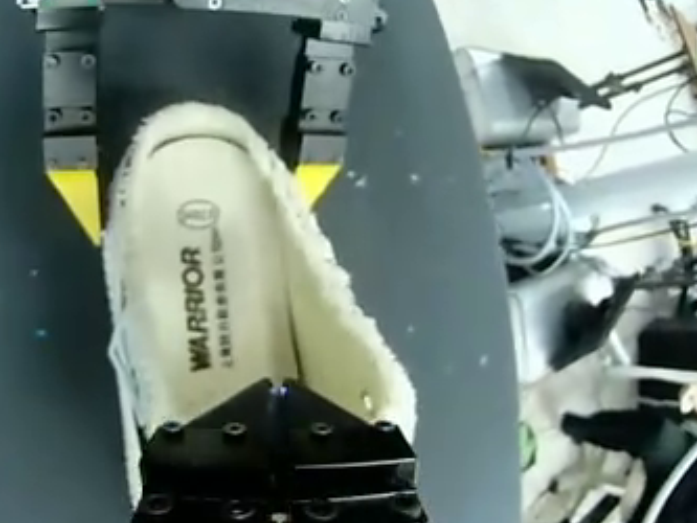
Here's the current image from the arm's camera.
**What's the z-distance of the insole @ 225,310 from the camera?**
approximately 0.160 metres

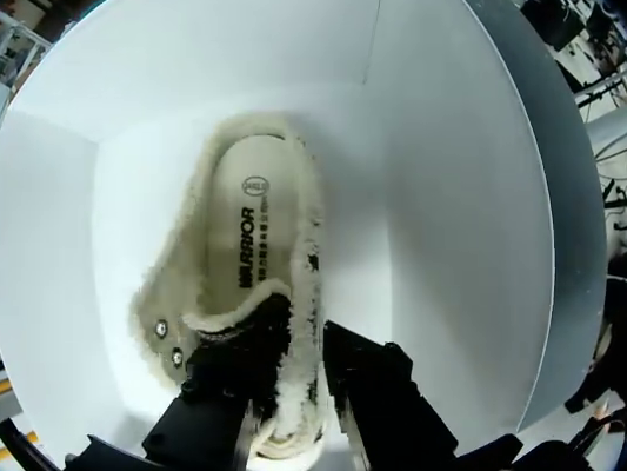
**What's the z-distance of the white shoebox @ 208,53 from the camera?**
approximately 0.119 metres

